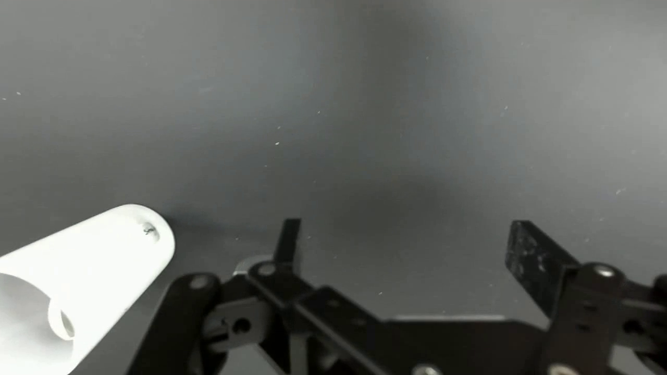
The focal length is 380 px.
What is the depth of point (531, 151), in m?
0.291
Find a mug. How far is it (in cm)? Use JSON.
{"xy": [104, 265], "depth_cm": 25.8}
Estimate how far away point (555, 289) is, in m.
0.127
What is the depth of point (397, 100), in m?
0.290
